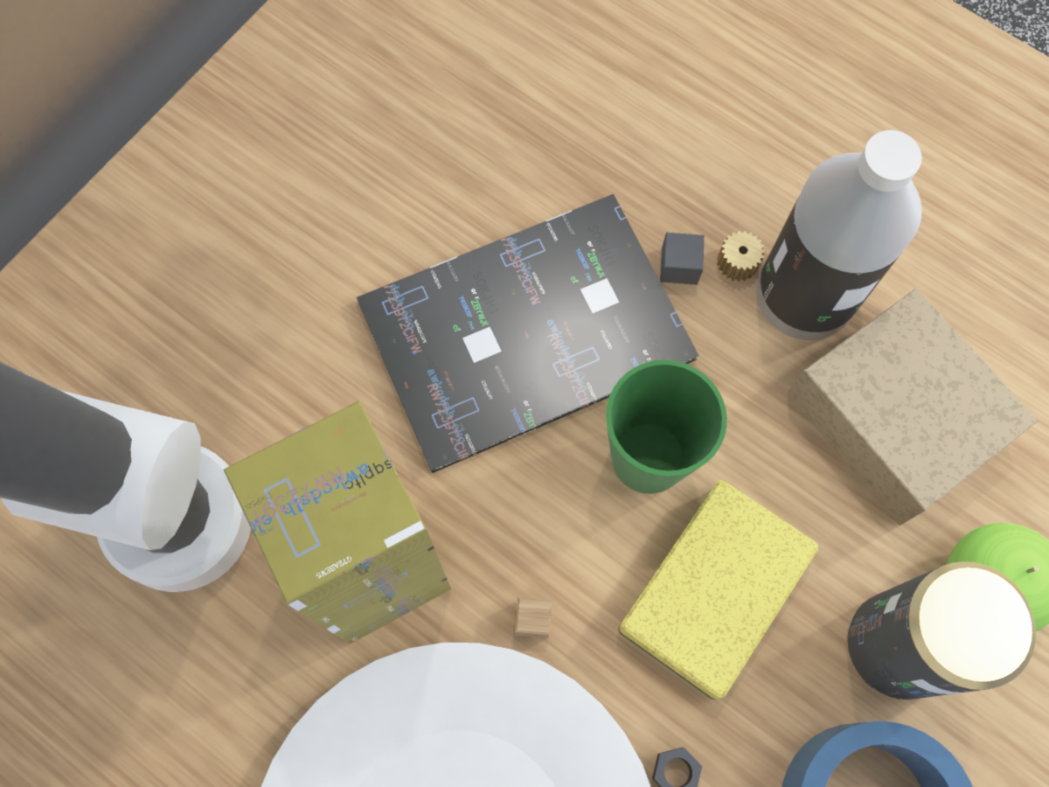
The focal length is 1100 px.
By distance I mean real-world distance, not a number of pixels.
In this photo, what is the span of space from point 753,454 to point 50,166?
1.768ft

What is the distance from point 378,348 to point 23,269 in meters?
0.26

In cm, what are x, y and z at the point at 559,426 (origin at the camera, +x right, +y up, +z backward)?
(2.4, -2.2, -72.9)

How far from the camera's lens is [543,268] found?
75.4 cm

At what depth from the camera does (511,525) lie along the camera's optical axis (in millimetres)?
708

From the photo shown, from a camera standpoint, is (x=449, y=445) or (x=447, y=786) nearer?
(x=447, y=786)

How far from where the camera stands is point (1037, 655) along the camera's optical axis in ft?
2.25

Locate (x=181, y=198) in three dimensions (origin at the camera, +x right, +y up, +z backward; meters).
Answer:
(-0.244, 0.139, -0.780)

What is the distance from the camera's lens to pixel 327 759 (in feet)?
2.14

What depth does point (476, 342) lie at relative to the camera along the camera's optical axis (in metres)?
0.74

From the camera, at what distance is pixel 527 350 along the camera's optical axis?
73.6 cm

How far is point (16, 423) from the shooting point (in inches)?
16.70

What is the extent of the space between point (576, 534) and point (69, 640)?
324 millimetres

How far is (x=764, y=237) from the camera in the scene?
2.536ft

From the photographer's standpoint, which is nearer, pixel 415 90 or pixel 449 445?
pixel 449 445

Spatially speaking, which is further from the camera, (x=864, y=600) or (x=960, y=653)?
(x=864, y=600)

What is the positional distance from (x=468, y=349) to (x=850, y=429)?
25.2 cm
